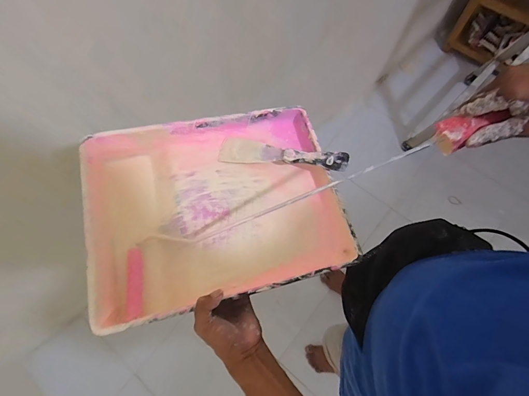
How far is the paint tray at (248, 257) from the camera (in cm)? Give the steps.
Endpoints: (88, 311), (355, 233)
True size ≈ 41.4 cm
Apparent size = √((355 − 88)² + (311 − 233)²) = 278 px
Focal length ≈ 310 px
Distance = focal length × true size / apparent size = 310 × 41.4 / 278 = 46.2 cm
